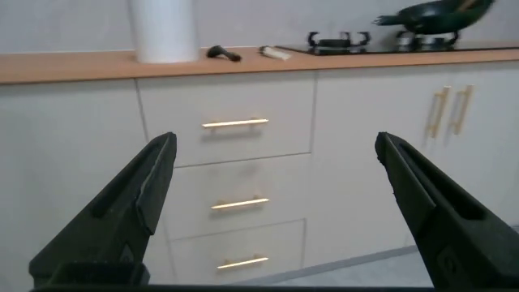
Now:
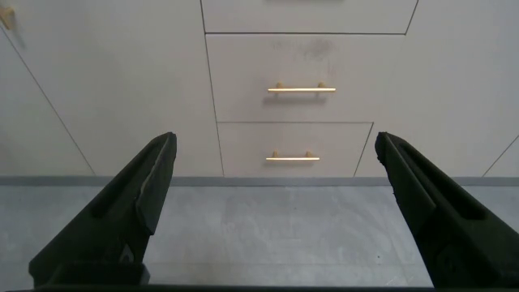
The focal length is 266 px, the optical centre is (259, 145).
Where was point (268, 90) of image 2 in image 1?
[212, 208]
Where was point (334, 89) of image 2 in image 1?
[267, 199]
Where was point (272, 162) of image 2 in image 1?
[224, 269]
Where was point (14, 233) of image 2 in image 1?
out of view
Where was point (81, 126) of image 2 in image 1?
[19, 268]
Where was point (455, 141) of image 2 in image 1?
[373, 222]
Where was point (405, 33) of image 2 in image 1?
[310, 152]
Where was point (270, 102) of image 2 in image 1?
[215, 216]
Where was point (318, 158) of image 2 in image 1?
[266, 258]
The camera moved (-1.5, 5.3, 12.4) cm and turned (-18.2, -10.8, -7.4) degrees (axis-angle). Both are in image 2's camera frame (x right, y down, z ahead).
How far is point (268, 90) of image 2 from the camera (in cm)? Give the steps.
Match in image 1: (212, 208)
Lens distortion: small
Without the rotation = (212, 208) rotated by (18.2, 10.8, 7.4) degrees = (261, 119)
Shift in y = 119 - 90 = 29 px
Pixels from centre = 119 - 145 = -26 px
Depth = (focal length · move down - pixels from centre · move ahead) / shift = (266 · 5.3 - (-26) · 12.4) / 29 = (1409.8 - (-322.4)) / 29 = 1732.2 / 29 = 59.7 cm
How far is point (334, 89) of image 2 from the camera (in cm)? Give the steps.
Match in image 1: (267, 199)
Lens distortion: small
Without the rotation = (267, 199) rotated by (18.2, 10.8, 7.4) degrees = (316, 118)
Shift in y = 118 - 89 = 29 px
Pixels from centre = 118 - 145 = -27 px
Depth = (focal length · move down - pixels from centre · move ahead) / shift = (266 · 5.3 - (-27) · 12.4) / 29 = (1409.8 - (-334.8)) / 29 = 1744.6 / 29 = 60.2 cm
